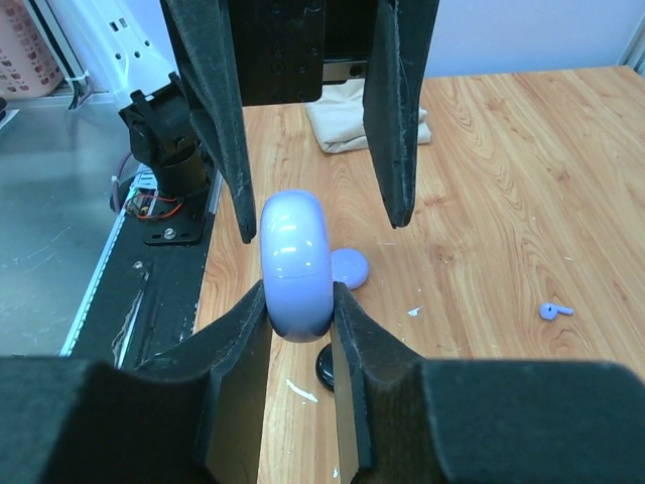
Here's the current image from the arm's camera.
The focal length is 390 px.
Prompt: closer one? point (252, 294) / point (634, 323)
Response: Point (252, 294).

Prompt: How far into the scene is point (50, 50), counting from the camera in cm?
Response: 64.5 cm.

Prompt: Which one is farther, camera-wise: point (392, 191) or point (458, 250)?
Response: Point (458, 250).

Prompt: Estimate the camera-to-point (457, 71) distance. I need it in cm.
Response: 73.6 cm.

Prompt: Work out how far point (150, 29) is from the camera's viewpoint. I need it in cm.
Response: 67.1 cm.

